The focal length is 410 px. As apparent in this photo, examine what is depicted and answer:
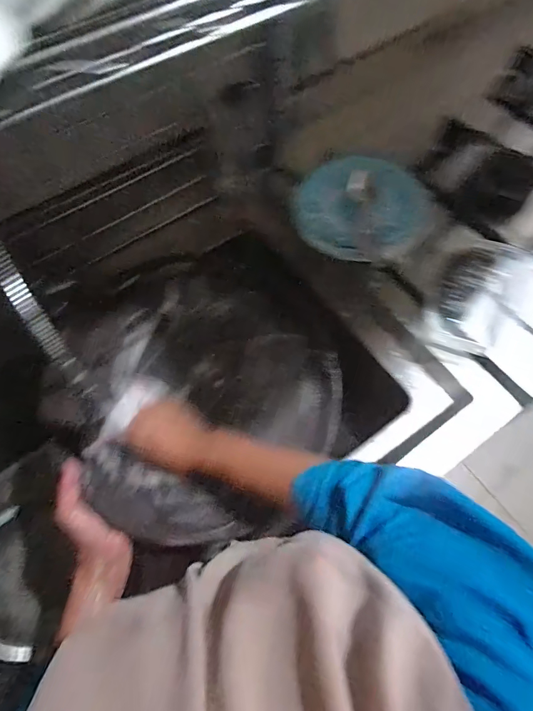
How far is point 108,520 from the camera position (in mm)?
470

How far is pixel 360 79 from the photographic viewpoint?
2.378ft

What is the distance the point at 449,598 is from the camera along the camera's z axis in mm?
234

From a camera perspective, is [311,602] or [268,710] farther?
[311,602]

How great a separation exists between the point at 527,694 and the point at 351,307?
1.656 ft

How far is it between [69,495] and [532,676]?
0.436 meters

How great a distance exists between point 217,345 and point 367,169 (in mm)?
414

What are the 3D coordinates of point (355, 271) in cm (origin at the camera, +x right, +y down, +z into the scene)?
(13.5, -12.9, 63.4)

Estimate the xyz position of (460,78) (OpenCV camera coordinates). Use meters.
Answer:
(0.360, -0.513, 0.769)

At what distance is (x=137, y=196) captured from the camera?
64.1 cm

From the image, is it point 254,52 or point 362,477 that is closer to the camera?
point 362,477

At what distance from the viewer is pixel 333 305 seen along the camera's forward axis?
0.633 metres

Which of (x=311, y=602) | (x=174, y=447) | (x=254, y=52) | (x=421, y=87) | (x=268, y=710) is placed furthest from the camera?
(x=421, y=87)

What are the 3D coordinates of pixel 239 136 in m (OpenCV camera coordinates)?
(-0.043, -0.353, 0.669)

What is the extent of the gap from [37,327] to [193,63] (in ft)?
1.452

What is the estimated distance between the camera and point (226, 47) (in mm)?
582

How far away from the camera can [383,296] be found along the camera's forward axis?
625mm

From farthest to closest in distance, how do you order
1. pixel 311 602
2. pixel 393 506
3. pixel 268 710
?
1. pixel 393 506
2. pixel 311 602
3. pixel 268 710

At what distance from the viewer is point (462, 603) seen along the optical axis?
9.01 inches

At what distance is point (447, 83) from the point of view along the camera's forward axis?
29.72 inches

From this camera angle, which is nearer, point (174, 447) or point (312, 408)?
point (174, 447)

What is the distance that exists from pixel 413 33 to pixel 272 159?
1.037ft
